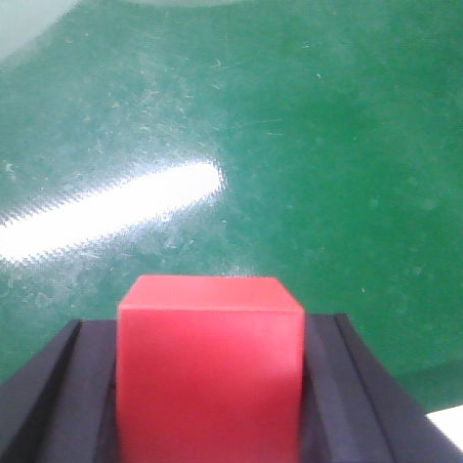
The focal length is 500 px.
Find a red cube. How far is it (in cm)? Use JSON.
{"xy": [211, 345], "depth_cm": 9.2}
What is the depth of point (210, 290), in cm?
10.5
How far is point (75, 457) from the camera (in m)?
0.072
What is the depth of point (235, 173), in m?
0.429
